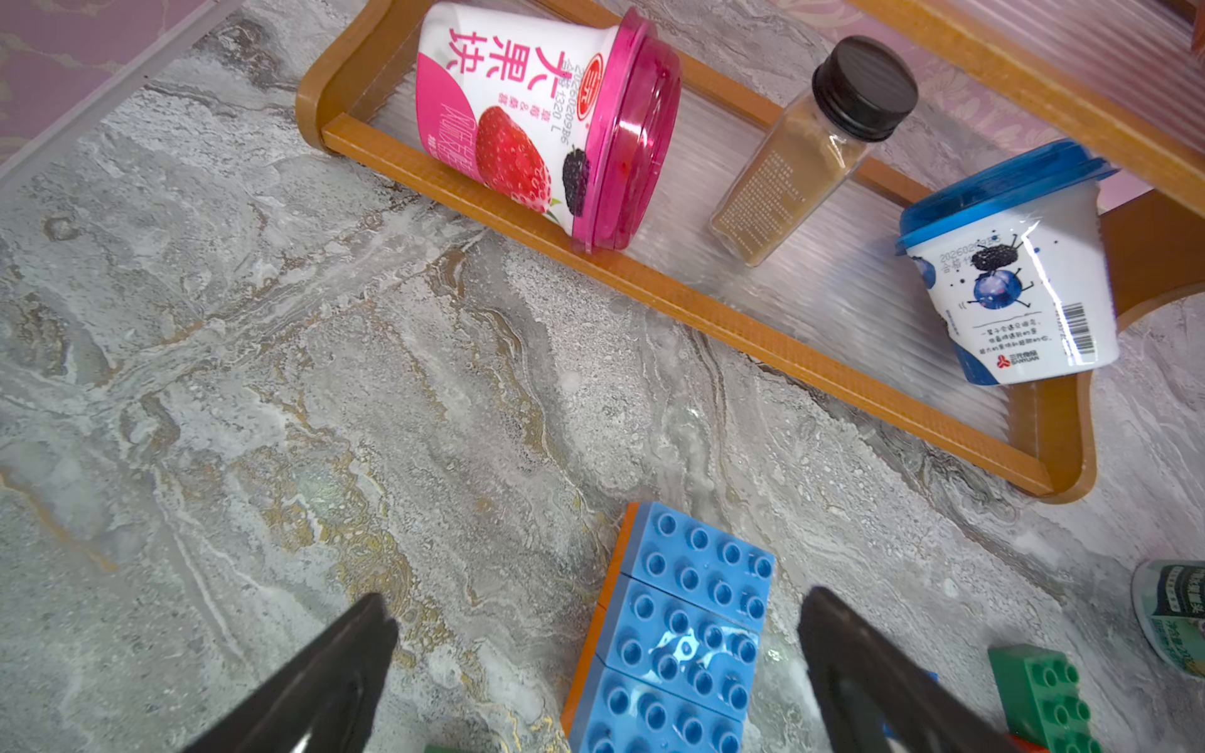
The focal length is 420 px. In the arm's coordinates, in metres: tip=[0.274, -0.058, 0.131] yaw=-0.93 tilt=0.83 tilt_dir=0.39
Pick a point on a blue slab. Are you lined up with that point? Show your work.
Blue slab: at (629, 717)
Going straight down, the gripper lands at: (534, 562)
Error right in the picture ≈ 0.034 m
Error up in the picture ≈ -0.049 m
Picture right, in the arm's axes = (cos(yaw), sin(yaw)) = (cos(-0.93), sin(-0.93)) = (0.598, -0.802)
Picture up, in the arm's axes = (-sin(yaw), cos(yaw)) = (0.802, 0.598)
Move = error right × picture right + error up × picture up = 0.034 × (0.598, -0.802) + (-0.049) × (0.802, 0.598) = (-0.019, -0.057) m
New position = tip + move = (0.274, -0.058) + (-0.019, -0.057) = (0.255, -0.115) m
Length of the move = √((-0.019)² + (-0.057)²) = 0.060 m
Lined up (within 0.02 m)? 0.060 ≥ 0.02, so no
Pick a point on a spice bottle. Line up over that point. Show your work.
Spice bottle: at (860, 100)
Going straight down, the gripper lands at: (534, 562)
Error right in the picture ≈ 0.110 m
Error up in the picture ≈ 0.171 m
Picture right, in the arm's axes = (cos(yaw), sin(yaw)) = (cos(-0.93), sin(-0.93)) = (0.598, -0.802)
Picture up, in the arm's axes = (-sin(yaw), cos(yaw)) = (0.802, 0.598)
Move = error right × picture right + error up × picture up = 0.110 × (0.598, -0.802) + 0.171 × (0.802, 0.598) = (0.203, 0.014) m
New position = tip + move = (0.274, -0.058) + (0.203, 0.014) = (0.477, -0.044) m
Length of the move = √(0.203² + 0.014²) = 0.203 m
Lined up to begin with (within 0.02 m)? 0.203 ≥ 0.02, so no
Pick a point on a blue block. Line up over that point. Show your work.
Blue block: at (684, 555)
Going straight down, the gripper lands at: (534, 562)
Error right in the picture ≈ 0.061 m
Error up in the picture ≈ 0.005 m
Picture right, in the arm's axes = (cos(yaw), sin(yaw)) = (cos(-0.93), sin(-0.93)) = (0.598, -0.802)
Picture up, in the arm's axes = (-sin(yaw), cos(yaw)) = (0.802, 0.598)
Move = error right × picture right + error up × picture up = 0.061 × (0.598, -0.802) + 0.005 × (0.802, 0.598) = (0.040, -0.046) m
New position = tip + move = (0.274, -0.058) + (0.040, -0.046) = (0.314, -0.104) m
Length of the move = √(0.040² + (-0.046)²) = 0.061 m
Lined up to begin with (within 0.02 m)? 0.061 ≥ 0.02, so no
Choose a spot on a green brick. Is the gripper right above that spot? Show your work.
Green brick: at (1048, 715)
Going straight down, the gripper lands at: (534, 562)
Error right in the picture ≈ 0.276 m
Error up in the picture ≈ -0.075 m
Picture right, in the arm's axes = (cos(yaw), sin(yaw)) = (cos(-0.93), sin(-0.93)) = (0.598, -0.802)
Picture up, in the arm's axes = (-sin(yaw), cos(yaw)) = (0.802, 0.598)
Move = error right × picture right + error up × picture up = 0.276 × (0.598, -0.802) + (-0.075) × (0.802, 0.598) = (0.105, -0.266) m
New position = tip + move = (0.274, -0.058) + (0.105, -0.266) = (0.379, -0.324) m
Length of the move = √(0.105² + (-0.266)²) = 0.286 m
Lined up (within 0.02 m)? 0.286 ≥ 0.02, so no
